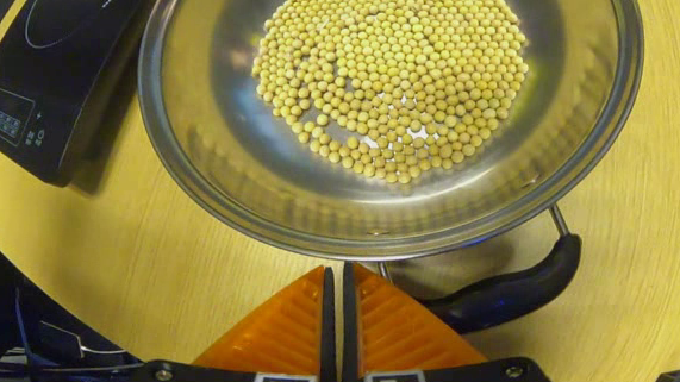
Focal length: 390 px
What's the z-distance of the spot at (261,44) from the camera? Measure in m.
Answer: Maybe 0.227m.
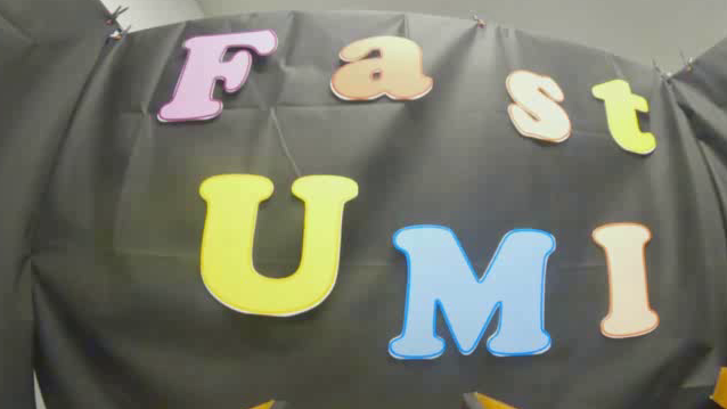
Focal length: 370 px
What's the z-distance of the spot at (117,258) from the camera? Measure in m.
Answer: Maybe 0.716m.
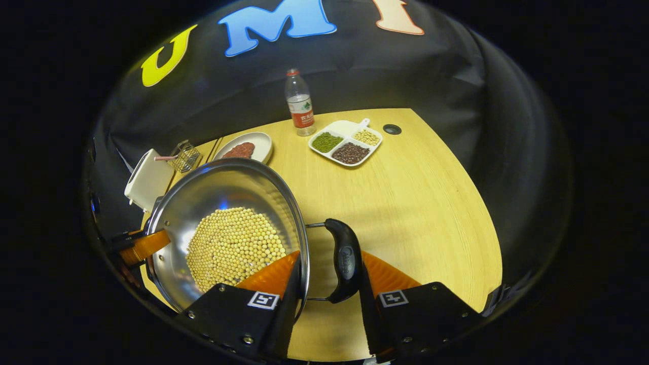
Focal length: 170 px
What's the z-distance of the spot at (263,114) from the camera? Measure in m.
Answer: Maybe 0.498m.
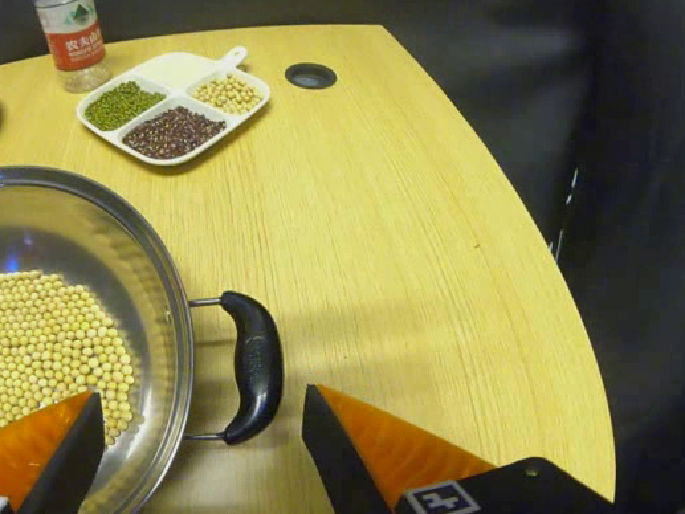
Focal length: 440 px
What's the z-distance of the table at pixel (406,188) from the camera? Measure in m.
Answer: Maybe 0.338m.
